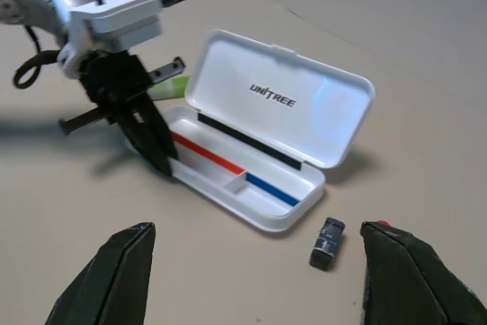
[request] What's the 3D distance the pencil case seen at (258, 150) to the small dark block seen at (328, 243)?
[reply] 136 mm
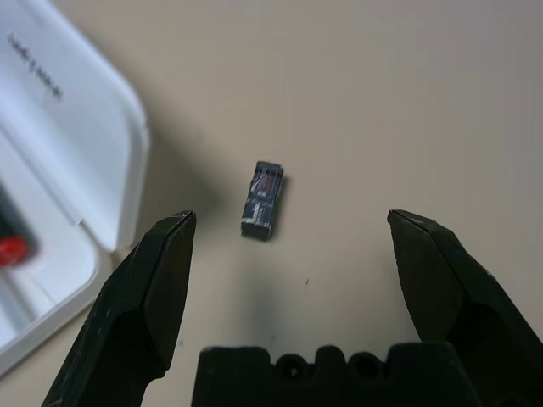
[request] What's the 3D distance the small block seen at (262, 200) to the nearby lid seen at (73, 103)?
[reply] 100 mm
